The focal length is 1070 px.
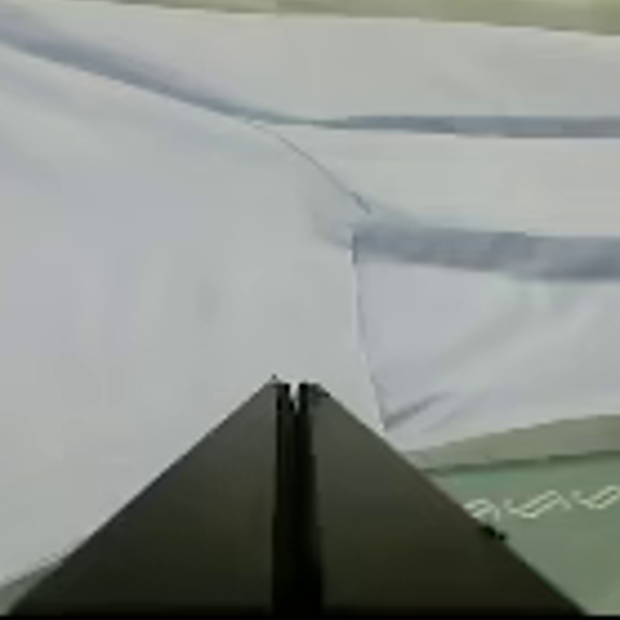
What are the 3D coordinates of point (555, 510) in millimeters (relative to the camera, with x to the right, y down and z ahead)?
(100, 82, 440)

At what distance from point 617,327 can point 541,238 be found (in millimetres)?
54

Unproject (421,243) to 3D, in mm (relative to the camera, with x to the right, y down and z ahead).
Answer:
(43, -26, 417)

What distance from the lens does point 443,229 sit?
0.422 metres

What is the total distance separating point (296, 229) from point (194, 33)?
0.080 metres

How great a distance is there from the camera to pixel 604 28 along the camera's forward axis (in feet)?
1.509

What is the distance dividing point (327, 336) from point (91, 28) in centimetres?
13.8

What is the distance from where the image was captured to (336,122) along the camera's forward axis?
40.2cm

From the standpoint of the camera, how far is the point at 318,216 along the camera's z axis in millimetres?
398

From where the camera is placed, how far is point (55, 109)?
0.355 m

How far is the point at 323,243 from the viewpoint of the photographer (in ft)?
1.307

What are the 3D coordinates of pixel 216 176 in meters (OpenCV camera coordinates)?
(-0.033, -0.048, 0.380)

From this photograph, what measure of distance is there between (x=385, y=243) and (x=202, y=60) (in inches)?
3.84

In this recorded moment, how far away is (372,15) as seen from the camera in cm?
41.0

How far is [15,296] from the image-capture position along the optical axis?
34.8 cm

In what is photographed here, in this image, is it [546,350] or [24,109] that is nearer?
[24,109]

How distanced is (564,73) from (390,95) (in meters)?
0.087

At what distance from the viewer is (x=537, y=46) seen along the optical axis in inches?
17.49

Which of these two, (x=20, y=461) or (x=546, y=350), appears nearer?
(x=20, y=461)

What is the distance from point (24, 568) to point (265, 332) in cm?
11.3
